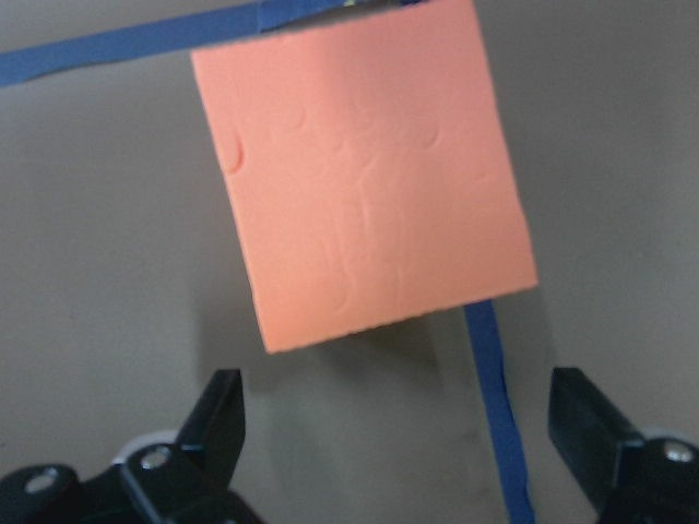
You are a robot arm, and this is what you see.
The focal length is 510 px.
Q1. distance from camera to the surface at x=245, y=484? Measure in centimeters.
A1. 16.3 centimetres.

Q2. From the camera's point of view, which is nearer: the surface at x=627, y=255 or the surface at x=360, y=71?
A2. The surface at x=360, y=71.

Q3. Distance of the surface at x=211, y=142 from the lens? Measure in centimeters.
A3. 16.4 centimetres.

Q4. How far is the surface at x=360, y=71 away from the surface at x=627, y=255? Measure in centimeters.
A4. 12.2 centimetres.

